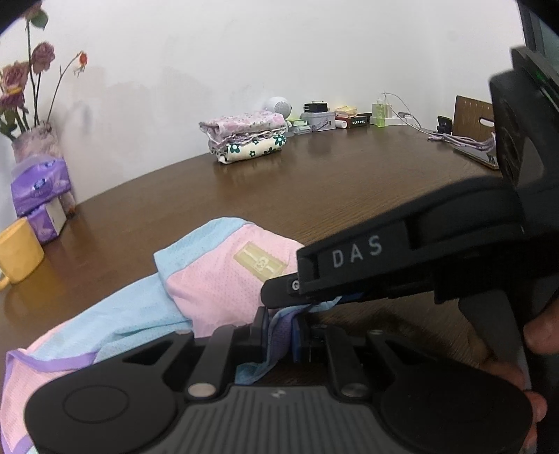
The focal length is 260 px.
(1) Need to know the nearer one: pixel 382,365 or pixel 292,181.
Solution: Pixel 382,365
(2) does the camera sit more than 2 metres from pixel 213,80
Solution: No
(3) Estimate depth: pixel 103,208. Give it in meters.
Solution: 0.454 metres
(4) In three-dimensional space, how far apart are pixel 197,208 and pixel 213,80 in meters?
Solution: 0.505 metres
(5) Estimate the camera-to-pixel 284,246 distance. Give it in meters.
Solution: 0.208 metres
